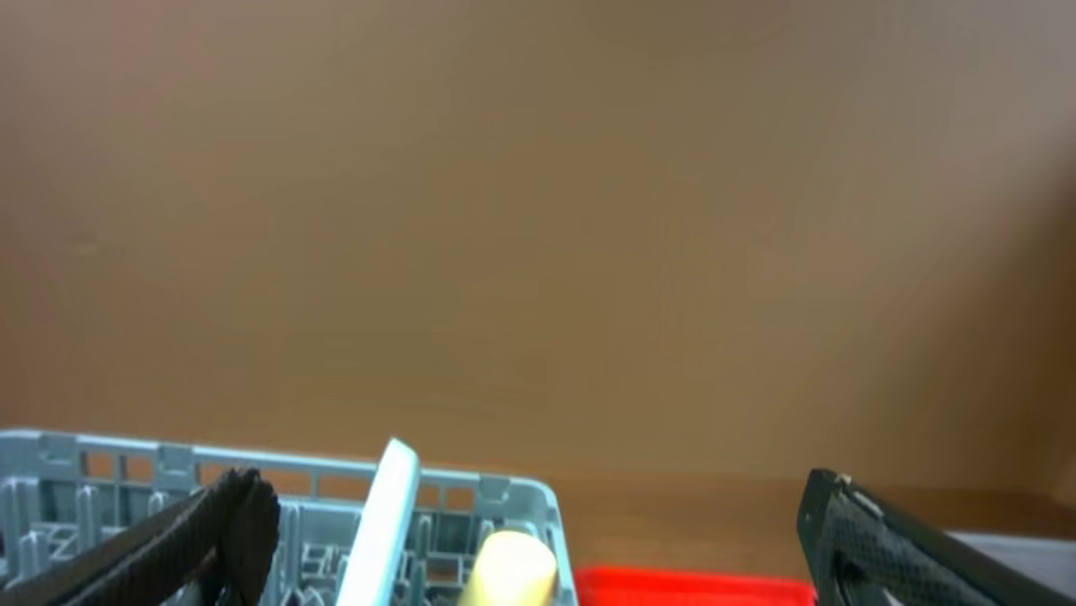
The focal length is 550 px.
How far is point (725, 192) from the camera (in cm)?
65.7
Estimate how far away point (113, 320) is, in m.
0.601
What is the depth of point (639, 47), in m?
0.597
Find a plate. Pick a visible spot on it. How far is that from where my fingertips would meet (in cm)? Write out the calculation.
Where the fingertips would meet: at (533, 498), depth ≈ 9.5 cm
Plate: at (385, 522), depth ≈ 28.0 cm
Ahead = object depth - fingertip depth = 28.0 - 9.5 = 18.5 cm
Right of the fingertips ≈ -7.8 cm
Down from the fingertips ≈ 7.8 cm
Total distance = √(ahead² + right² + down²) = √(18.5² + (-7.8)² + 7.8²) = 21.5 cm
